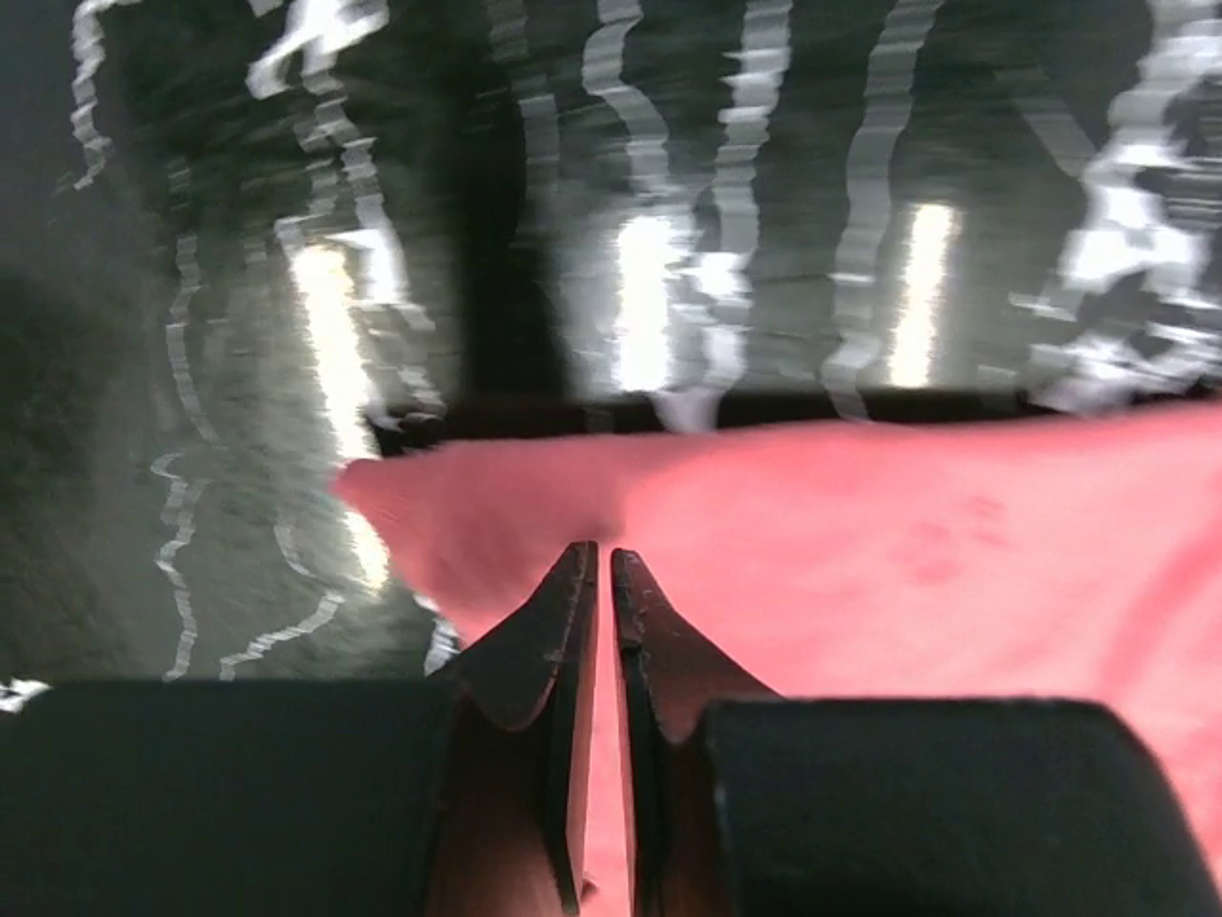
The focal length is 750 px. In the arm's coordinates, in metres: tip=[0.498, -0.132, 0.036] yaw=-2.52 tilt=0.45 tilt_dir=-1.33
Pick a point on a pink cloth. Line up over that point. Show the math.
Pink cloth: pixel (1012, 558)
Going straight down, the gripper lands at: (597, 538)
Offset right in the image ≈ 0.103 m
Offset up in the image ≈ -0.016 m
Image right, in the arm's axes = (cos(yaw), sin(yaw)) = (cos(-2.52), sin(-2.52)) = (-0.813, -0.582)
Image up, in the arm's axes = (-sin(yaw), cos(yaw)) = (0.582, -0.813)
Move = offset right × image right + offset up × image up = 0.103 × (-0.813, -0.582) + (-0.016) × (0.582, -0.813) = (-0.093, -0.047) m
New position = tip + move = (0.498, -0.132) + (-0.093, -0.047) = (0.405, -0.179) m
Distance to move = √((-0.093)² + (-0.047)²) = 0.104 m
Lined up before moving (within 0.02 m)? 0.104 ≥ 0.02, so no
